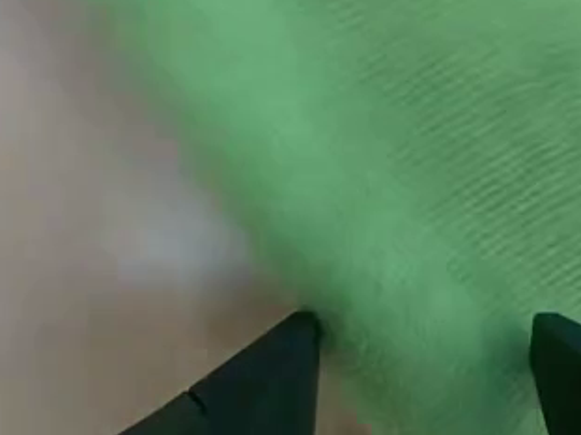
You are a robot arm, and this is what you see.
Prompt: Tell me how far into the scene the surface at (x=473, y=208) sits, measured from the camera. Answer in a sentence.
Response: The depth is 11.3 cm.

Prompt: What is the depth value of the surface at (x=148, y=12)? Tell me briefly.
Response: Approximately 12.1 cm.

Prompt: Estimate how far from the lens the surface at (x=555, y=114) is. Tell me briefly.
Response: Depth: 11.2 cm.

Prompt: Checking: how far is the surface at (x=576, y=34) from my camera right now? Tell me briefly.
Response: About 11.3 cm from the camera.

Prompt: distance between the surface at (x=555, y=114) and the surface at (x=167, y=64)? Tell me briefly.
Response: About 7.5 cm apart.

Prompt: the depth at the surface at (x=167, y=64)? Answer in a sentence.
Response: The depth is 12.0 cm.

